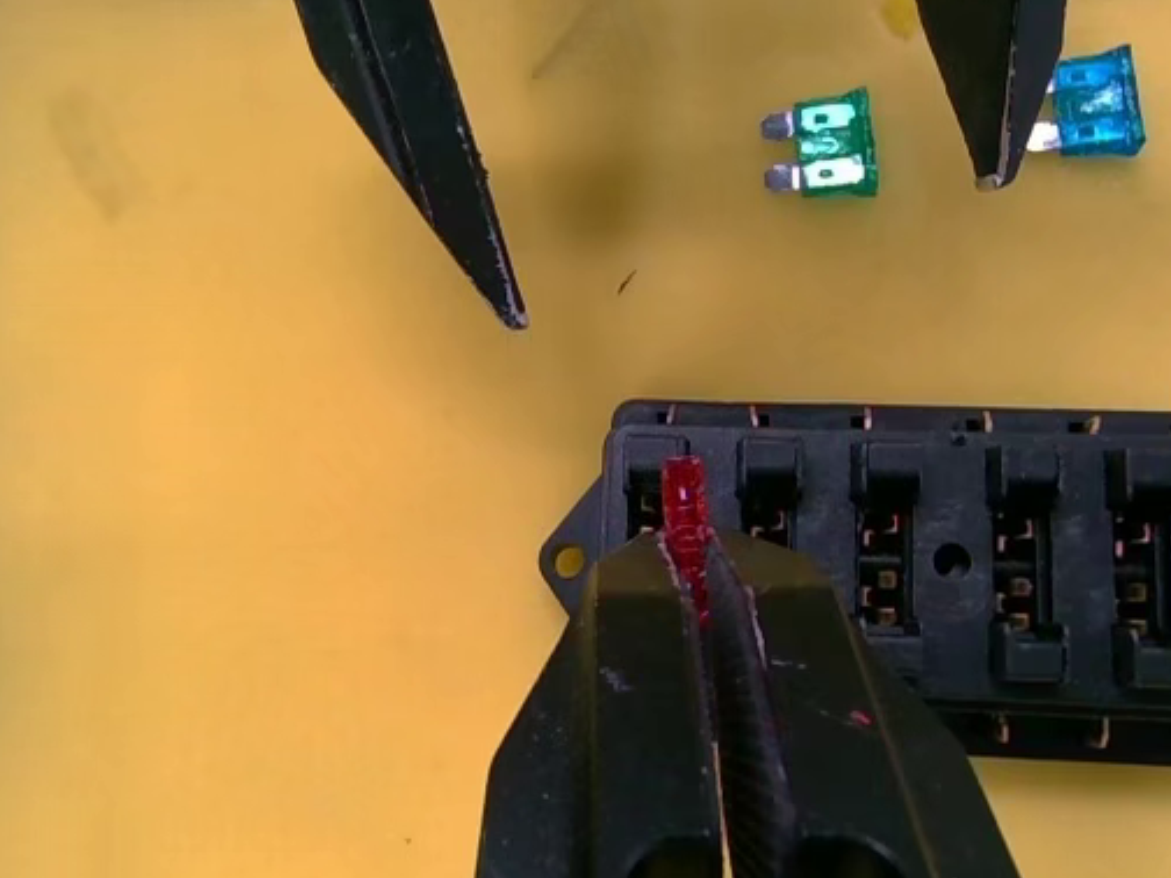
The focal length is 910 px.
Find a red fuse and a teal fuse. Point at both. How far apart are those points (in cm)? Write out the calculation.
Red fuse: at (686, 505), depth ≈ 10.5 cm
Teal fuse: at (1093, 117), depth ≈ 15.0 cm
Difference across the image ≈ 9.7 cm
Depth difference = 15.0 - 10.5 = 4.5 cm
Total distance = √(difference across the image² + depth difference²) = √(9.7² + 4.5²) = 10.7 cm
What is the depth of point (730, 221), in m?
0.157
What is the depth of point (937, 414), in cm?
13.8
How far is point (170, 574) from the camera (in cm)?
15.1
